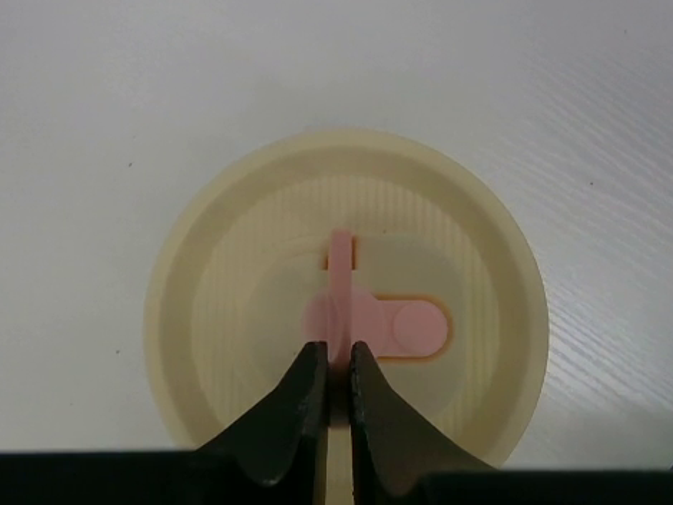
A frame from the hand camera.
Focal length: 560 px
Let me know the depth of the point at (x=181, y=95). (Unit: meters)
About 0.27 meters

Let me know the depth of the point at (x=305, y=409). (Unit: meters)
About 0.09 meters

Let me know the depth of the point at (x=344, y=158). (Unit: meters)
About 0.16 meters

Let me know the depth of the point at (x=212, y=421). (Unit: meters)
About 0.16 meters

